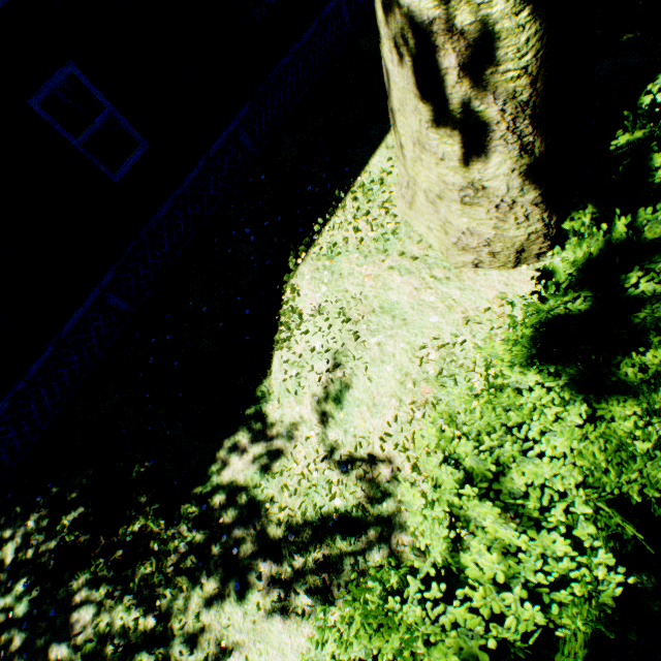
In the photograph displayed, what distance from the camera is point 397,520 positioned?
376 cm

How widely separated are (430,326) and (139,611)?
5389 millimetres

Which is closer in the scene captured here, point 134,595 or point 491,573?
point 491,573

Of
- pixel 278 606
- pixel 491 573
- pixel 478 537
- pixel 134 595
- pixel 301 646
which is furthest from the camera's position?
pixel 134 595

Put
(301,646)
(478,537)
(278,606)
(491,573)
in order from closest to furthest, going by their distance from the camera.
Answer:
(491,573) < (478,537) < (301,646) < (278,606)

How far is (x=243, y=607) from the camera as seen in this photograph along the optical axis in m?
3.98

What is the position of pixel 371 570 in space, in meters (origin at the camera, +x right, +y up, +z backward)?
(0.32, -1.87, -2.57)

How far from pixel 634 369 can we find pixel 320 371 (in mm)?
3279

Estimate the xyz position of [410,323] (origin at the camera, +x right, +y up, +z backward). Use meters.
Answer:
(1.03, 0.09, -4.27)

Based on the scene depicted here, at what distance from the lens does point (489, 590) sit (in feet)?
6.30

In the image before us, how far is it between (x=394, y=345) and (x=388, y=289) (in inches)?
34.4

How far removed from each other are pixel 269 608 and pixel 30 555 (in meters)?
4.83

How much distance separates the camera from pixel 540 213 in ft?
11.4

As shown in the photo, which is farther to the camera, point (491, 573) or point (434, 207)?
point (434, 207)

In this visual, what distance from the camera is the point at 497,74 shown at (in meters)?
2.88

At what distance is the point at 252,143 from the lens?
927cm

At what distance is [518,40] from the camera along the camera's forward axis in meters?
2.65

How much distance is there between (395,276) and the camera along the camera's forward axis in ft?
15.4

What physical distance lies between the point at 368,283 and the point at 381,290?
262 millimetres

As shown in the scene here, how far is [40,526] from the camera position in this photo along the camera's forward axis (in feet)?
19.3

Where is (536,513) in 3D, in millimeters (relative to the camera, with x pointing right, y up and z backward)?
(1251, -1113, -2006)

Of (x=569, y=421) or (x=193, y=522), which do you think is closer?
(x=569, y=421)

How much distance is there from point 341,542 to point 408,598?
1.87 meters
